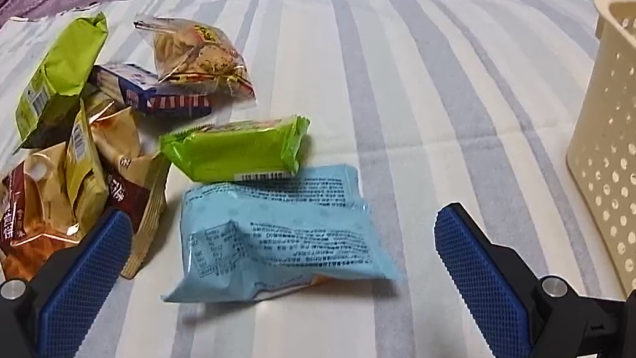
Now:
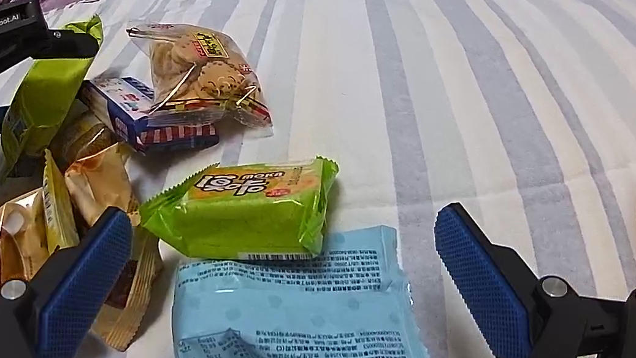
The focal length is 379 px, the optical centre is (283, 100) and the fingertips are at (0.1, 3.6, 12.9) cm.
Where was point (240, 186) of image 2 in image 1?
[234, 129]
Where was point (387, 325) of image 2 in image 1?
[352, 228]
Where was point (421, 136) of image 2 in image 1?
[377, 103]
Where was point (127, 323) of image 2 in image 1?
[138, 249]
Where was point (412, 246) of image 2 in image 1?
[370, 180]
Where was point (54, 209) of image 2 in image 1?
[86, 142]
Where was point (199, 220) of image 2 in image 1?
[204, 148]
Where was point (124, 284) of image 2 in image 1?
[139, 209]
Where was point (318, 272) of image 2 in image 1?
[296, 193]
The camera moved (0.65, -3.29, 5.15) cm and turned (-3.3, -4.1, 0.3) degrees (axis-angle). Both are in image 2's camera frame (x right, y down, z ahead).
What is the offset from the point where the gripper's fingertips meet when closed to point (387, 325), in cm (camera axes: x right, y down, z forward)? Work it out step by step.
Match in image 1: (352, 228)
Lens distortion: too large to triangulate
Depth by eye ≈ 11.9 cm
Right of the camera ≈ 3.9 cm
Down from the camera ≈ 8.3 cm
From the fingertips = (right, down, depth) - fingertips = (3.9, 8.3, 11.9) - (0.1, 3.6, 12.9) = (3.8, 4.7, -1.0) cm
Between the fingers? no
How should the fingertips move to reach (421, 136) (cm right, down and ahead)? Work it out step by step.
Match in image 1: (377, 103)
Lens distortion: small
Without the rotation = (377, 103) rotated by (3.3, 4.1, -0.3) degrees = (406, 80)
Parallax in y = 80 - 136 = -56 px
Pixels from centre = 80 - 100 = -20 px
Depth = (focal length · move down - pixels from centre · move ahead) / parallax = (379 · (-3.29) - (-20) · 5.15) / (-56) = (-1246.91 - (-103)) / (-56) = -1143.91 / (-56) = 20.4 cm
Right of the camera ≈ 7.8 cm
Down from the camera ≈ 2.0 cm
From the fingertips = (right, down, depth) - fingertips = (7.8, 2.0, 20.4) - (0.1, 3.6, 12.9) = (7.7, -1.6, 7.5) cm
Between the fingers? no
